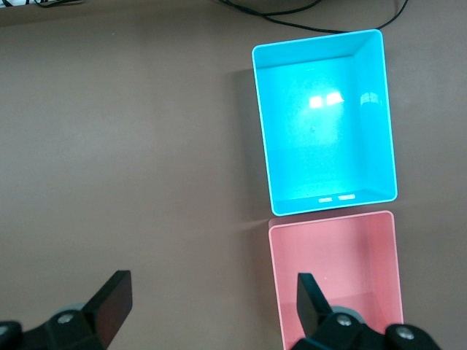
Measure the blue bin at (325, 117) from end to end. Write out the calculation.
True span ≈ 32.5 cm
Edge pixels: (316, 37), (337, 207)
Span in pixels = √((337 − 316)² + (207 − 37)²) = 171 px
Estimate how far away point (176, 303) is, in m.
0.653
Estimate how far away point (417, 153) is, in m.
0.625
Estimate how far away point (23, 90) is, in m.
0.629
